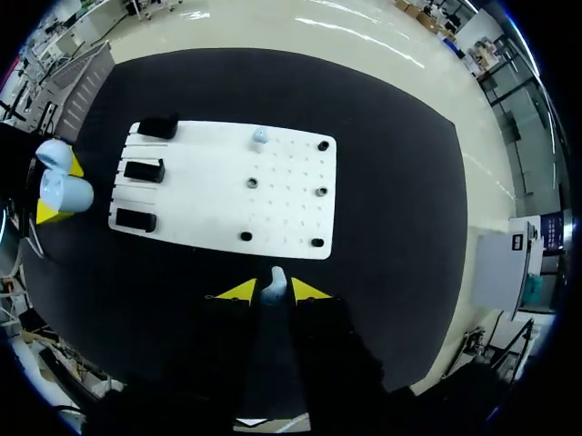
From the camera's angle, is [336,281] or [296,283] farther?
[336,281]

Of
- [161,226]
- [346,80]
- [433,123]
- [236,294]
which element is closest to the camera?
[236,294]

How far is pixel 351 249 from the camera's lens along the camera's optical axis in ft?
0.750

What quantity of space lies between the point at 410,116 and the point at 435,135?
7.7cm

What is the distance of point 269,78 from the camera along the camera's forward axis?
0.241 m

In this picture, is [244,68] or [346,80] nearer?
[244,68]

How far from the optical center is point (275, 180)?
22.1 centimetres

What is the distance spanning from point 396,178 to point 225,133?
0.250 m

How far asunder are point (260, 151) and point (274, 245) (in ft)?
0.369

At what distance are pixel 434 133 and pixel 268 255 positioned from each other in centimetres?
40.6

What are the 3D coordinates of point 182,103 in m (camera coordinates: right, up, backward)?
(-0.141, 0.158, -0.220)

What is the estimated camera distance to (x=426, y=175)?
262 millimetres

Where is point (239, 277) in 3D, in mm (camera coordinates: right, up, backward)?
(-46, -75, -207)

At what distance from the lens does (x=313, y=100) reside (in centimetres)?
24.6

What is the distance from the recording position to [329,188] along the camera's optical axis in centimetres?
23.0

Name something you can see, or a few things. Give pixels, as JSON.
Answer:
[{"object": "small pale earbud", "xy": [275, 277]}]

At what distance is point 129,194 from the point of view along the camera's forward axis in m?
0.194

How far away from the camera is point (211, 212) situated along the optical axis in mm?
208
